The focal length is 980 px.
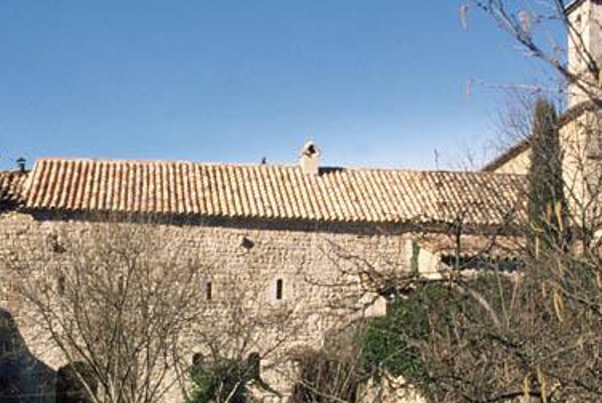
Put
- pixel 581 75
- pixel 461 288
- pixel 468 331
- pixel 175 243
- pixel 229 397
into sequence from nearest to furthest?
pixel 581 75
pixel 461 288
pixel 468 331
pixel 229 397
pixel 175 243

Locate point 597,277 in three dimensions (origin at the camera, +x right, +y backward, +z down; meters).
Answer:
(1.18, -3.87, 0.30)

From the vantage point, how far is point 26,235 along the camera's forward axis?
2556 cm

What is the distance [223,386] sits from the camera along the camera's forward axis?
878 inches

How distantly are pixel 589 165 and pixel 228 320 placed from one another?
52.3 feet

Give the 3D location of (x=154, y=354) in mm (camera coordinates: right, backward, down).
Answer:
(-3186, -21129, 3326)

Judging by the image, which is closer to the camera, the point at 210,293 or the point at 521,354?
the point at 521,354

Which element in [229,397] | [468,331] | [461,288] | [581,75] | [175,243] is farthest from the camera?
[175,243]

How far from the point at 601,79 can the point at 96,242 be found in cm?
1901

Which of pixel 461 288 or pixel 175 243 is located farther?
pixel 175 243

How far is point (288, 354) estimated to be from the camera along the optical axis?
22799 mm

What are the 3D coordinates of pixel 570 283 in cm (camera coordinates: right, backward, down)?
(132, -477, 40)

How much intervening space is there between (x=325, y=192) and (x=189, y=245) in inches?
168

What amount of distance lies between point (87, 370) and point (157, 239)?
11.7 feet

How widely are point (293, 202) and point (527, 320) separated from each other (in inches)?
790

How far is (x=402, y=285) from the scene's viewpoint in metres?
5.36

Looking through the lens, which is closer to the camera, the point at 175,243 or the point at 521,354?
the point at 521,354

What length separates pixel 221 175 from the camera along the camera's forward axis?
91.3 ft

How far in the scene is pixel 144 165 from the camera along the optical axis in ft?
91.6

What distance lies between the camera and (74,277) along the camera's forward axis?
20.6 metres

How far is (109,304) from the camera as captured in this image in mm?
19134

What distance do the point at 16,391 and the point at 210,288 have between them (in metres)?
5.52

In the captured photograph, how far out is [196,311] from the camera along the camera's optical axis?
23912 millimetres
